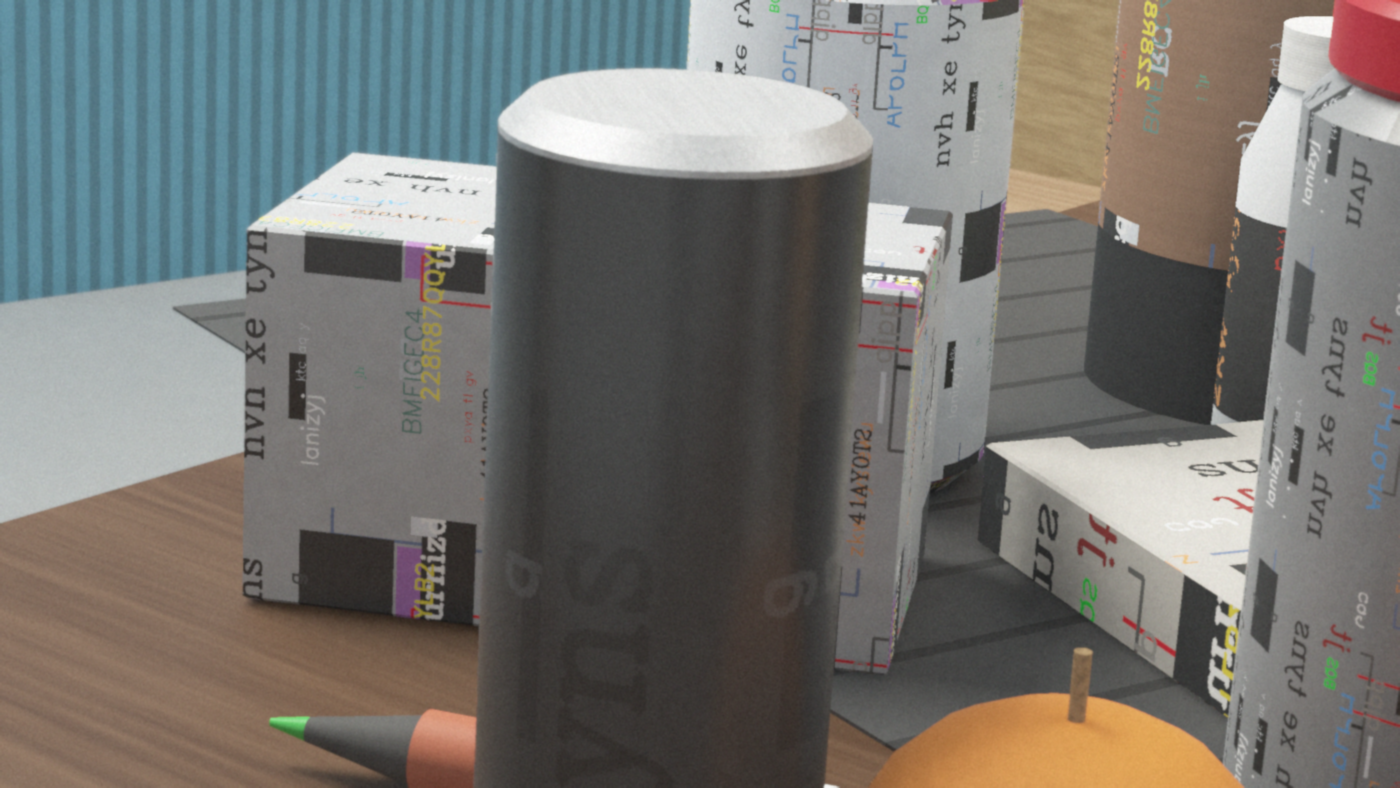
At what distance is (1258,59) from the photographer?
2.302ft

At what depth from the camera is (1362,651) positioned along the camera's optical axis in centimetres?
46.9

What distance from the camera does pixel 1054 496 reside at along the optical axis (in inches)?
23.86

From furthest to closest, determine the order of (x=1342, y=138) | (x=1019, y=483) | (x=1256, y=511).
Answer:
(x=1019, y=483), (x=1256, y=511), (x=1342, y=138)

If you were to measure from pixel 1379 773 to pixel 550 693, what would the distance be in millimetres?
142

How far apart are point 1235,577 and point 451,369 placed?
155 mm

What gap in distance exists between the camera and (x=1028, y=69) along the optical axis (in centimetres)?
468.0

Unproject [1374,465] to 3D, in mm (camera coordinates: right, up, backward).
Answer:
(106, -11, -461)

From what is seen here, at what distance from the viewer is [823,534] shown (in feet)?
1.37

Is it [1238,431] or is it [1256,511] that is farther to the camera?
[1238,431]

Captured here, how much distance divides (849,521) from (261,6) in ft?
12.22

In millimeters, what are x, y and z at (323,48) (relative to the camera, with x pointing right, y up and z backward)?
(-546, 501, -4261)

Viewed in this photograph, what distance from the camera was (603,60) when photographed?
4.59m

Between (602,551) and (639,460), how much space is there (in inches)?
0.58

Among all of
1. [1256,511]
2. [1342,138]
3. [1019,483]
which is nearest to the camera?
[1342,138]

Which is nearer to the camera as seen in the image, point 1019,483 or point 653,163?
point 653,163

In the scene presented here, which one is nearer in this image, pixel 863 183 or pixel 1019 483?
pixel 863 183

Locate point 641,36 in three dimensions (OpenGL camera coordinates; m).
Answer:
(-0.092, 0.563, -4.629)

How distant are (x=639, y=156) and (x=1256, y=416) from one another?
32.0cm

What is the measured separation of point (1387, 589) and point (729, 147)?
5.57 inches

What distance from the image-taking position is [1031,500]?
615mm

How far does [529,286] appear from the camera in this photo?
15.94 inches

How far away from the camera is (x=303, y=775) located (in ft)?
1.67
